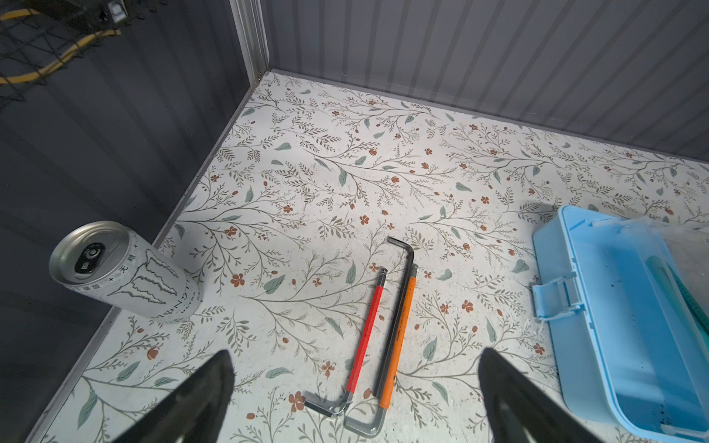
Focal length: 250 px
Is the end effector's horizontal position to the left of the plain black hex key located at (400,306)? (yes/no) Yes
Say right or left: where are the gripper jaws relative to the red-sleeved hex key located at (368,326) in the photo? Left
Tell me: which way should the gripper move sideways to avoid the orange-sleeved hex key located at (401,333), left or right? Left
